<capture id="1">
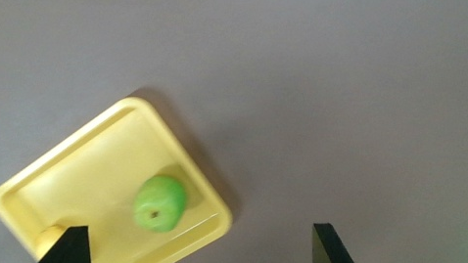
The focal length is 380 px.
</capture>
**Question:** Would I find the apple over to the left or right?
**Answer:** left

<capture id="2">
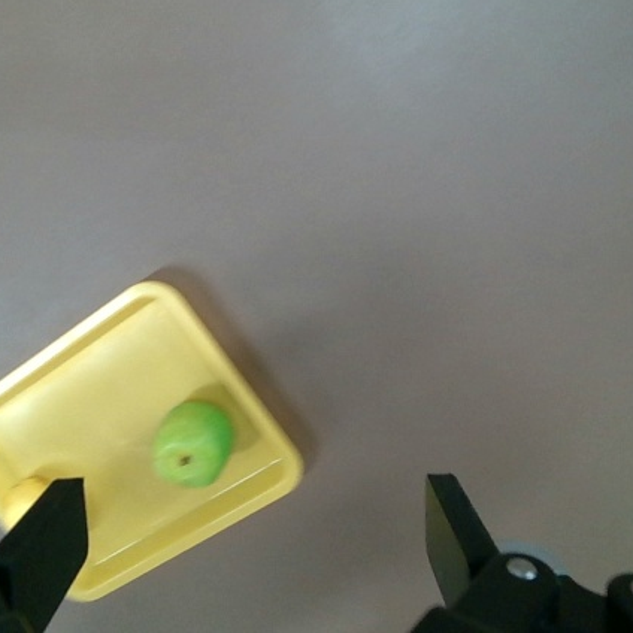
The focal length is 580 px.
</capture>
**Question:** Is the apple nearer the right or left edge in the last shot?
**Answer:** left

